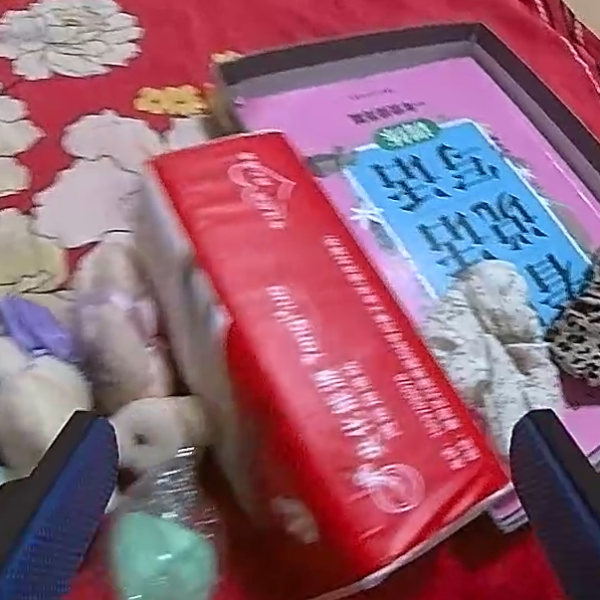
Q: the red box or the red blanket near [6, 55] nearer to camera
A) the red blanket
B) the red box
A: B) the red box
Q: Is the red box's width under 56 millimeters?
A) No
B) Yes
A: A) No
